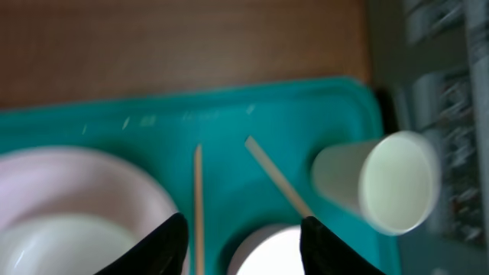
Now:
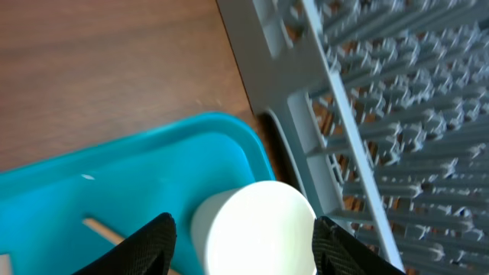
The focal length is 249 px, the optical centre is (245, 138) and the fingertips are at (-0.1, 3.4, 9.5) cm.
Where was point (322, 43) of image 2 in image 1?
[471, 39]
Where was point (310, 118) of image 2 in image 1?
[437, 98]
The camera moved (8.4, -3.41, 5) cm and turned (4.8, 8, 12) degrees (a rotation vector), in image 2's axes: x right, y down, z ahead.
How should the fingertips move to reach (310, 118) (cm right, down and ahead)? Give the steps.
Match in image 1: (437, 98)
Lens distortion: small
Corrected for the turn = (437, 98) rotated by (-4.8, -8, -12) degrees = (376, 90)
Parallax in x = 376 − 310 = 66 px
Pixels from centre = 376 − 245 = 131 px
Depth = (focal length × move right − pixels from centre × move ahead) ÷ parallax = (249 × 8.4 − 131 × 5) ÷ 66 = (2091.6 − 655) ÷ 66 = 1436.6 ÷ 66 = 21.8 cm
Right of the camera = (x − centre x) × depth ÷ focal length = (310 − 245) × 21.8 ÷ 249 = 5.7 cm
Down from the camera = (y − centre y) × depth ÷ focal length = (118 − 138) × 21.8 ÷ 249 = -1.8 cm
From the fingertips = (right, down, depth) − fingertips = (5.7, -1.8, 21.8) − (-0.1, 3.4, 9.5) = (5.8, -5.2, 12.3) cm
Would the fingertips close on that exact spot? no
